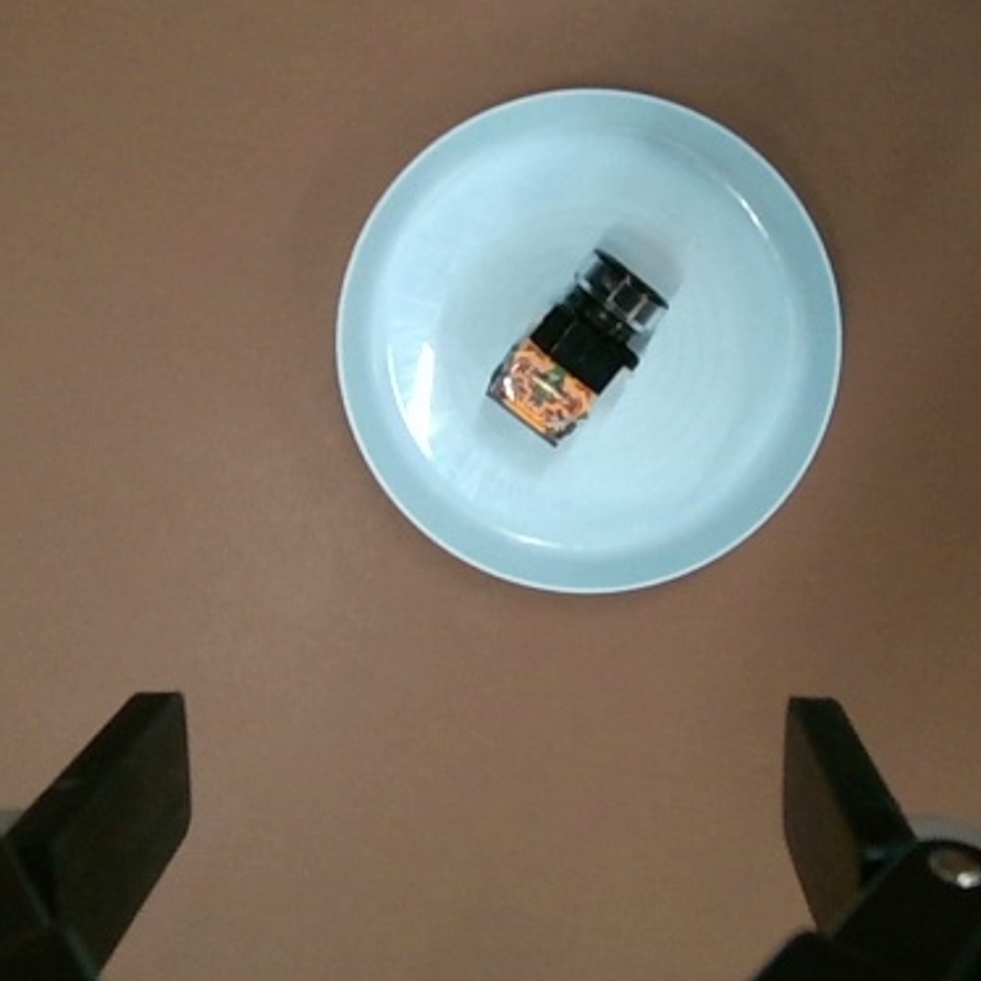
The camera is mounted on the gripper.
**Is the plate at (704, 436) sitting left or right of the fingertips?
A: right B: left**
A

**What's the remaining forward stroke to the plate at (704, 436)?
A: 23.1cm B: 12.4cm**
A

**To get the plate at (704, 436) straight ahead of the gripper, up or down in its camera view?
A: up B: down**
A

